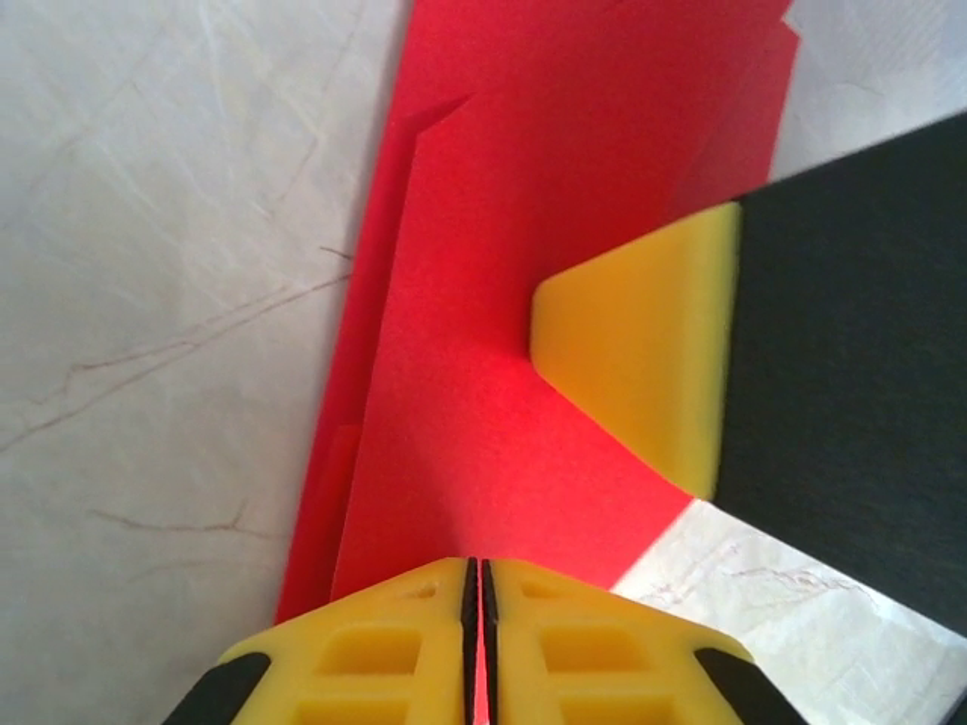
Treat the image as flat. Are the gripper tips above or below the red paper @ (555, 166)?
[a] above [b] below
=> b
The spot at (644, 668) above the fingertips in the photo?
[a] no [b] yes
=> a
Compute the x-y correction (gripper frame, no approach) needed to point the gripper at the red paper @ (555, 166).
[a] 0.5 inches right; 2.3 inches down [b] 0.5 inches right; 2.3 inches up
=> b
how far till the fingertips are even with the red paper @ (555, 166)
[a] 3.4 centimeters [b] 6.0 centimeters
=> a
